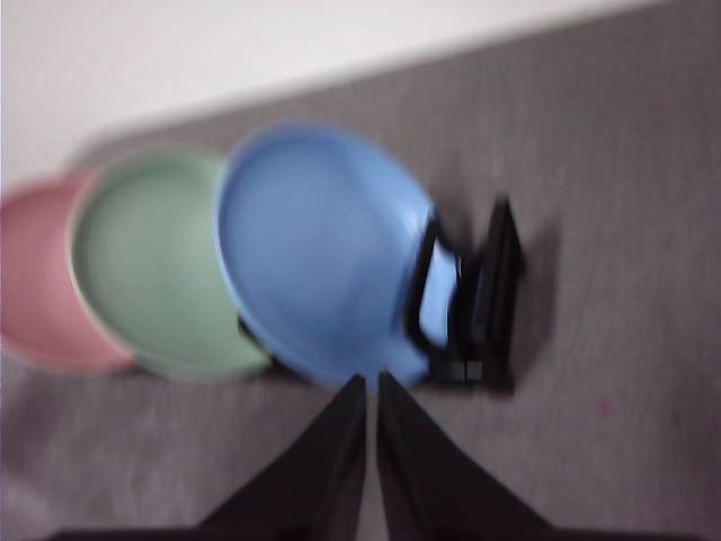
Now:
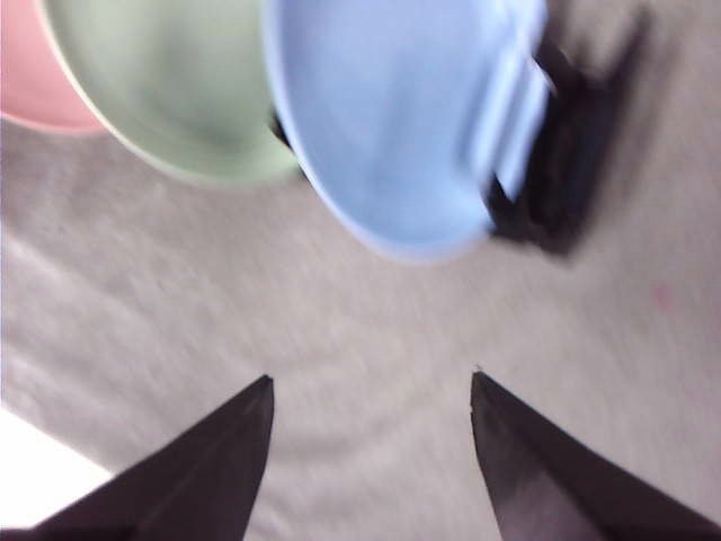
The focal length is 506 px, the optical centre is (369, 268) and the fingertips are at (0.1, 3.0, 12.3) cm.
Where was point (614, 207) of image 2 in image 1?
[540, 346]
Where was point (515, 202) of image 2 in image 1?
[445, 348]
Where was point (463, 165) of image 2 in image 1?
[396, 326]
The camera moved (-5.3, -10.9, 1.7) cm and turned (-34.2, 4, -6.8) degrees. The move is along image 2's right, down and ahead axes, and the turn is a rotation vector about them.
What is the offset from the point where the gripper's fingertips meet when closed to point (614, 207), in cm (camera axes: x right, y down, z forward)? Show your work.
Same point in image 1: (540, 346)
Lens distortion: small
Without the rotation = (540, 346) rotated by (34.2, -4, 6.8) degrees = (521, 50)
Disparity in y = 50 - 207 = -157 px
Pixels from centre = 50 - 268 = -218 px
Depth = (focal length × move down - pixels from centre × move ahead) / disparity = (506 × (-10.9) - (-218) × 1.7) / (-157) = (-5515.4 - (-370.6)) / (-157) = -5144.8 / (-157) = 32.8 cm
Right of the camera ≈ 15.7 cm
Down from the camera ≈ -3.9 cm
Offset = (right, down, depth) - fingertips = (15.7, -3.9, 32.8) - (0.1, 3.0, 12.3) = (15.6, -6.9, 20.5) cm
Between the fingers? no
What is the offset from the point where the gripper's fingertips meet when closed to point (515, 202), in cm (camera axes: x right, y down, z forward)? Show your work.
Same point in image 1: (445, 348)
Lens distortion: small
Without the rotation = (445, 348) rotated by (34.2, -4, 6.8) degrees = (422, 39)
Disparity in y = 39 - 202 = -163 px
Pixels from centre = 39 - 268 = -229 px
Depth = (focal length × move down - pixels from centre × move ahead) / disparity = (506 × (-10.9) - (-229) × 1.7) / (-163) = (-5515.4 - (-389.3)) / (-163) = -5126.1 / (-163) = 31.4 cm
Right of the camera = (x - centre x) × depth / focal length = (515 - 369) × 31.4 / 506 = 9.1 cm
Down from the camera = (y - centre y) × depth / focal length = (202 - 268) × 31.4 / 506 = -4.1 cm
Offset = (right, down, depth) - fingertips = (9.1, -4.1, 31.4) - (0.1, 3.0, 12.3) = (9.0, -7.1, 19.1) cm
Between the fingers? no
